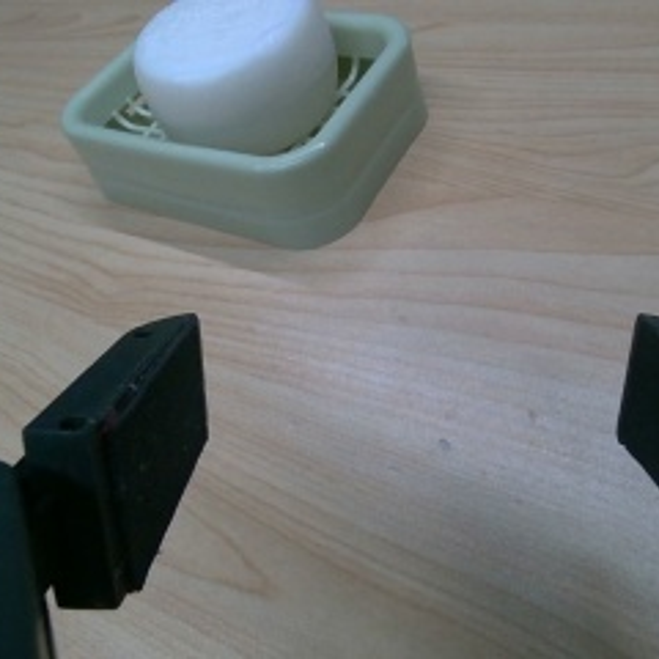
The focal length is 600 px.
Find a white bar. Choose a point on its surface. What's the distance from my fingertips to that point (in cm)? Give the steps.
Where the fingertips would meet: pixel (410, 375), depth ~ 11.2 cm
White bar: pixel (237, 70), depth ~ 17.8 cm
Ahead = object depth - fingertip depth = 17.8 - 11.2 = 6.6 cm
Right of the fingertips ~ -4.7 cm
Down from the fingertips ~ -8.7 cm
Straight-line distance = sqrt(ahead**2 + right**2 + down**2) = sqrt(6.6**2 + (-4.7)**2 + (-8.7)**2) = 11.9 cm
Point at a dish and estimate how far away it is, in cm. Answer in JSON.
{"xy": [333, 193], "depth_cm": 18.5}
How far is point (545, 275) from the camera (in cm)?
17.0
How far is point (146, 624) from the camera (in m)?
0.140
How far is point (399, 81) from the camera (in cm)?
19.7
